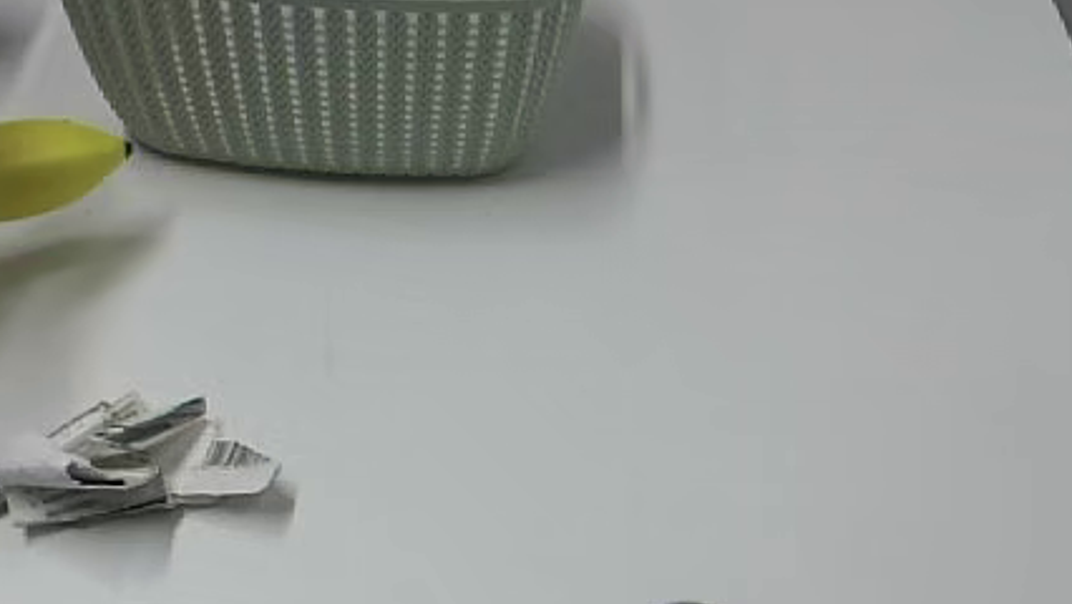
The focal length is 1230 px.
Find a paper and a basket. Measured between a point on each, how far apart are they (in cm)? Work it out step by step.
Paper: at (127, 459), depth ≈ 41.2 cm
Basket: at (343, 33), depth ≈ 44.3 cm
Offset in the image plane ≈ 16.7 cm
Depth offset = 44.3 - 41.2 = 3.1 cm
Straight-line distance = √(offset in the image plane² + depth offset²) = √(16.7² + 3.1²) = 17.0 cm
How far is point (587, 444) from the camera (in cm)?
42.7
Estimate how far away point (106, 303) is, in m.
0.47
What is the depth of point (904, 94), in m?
0.55
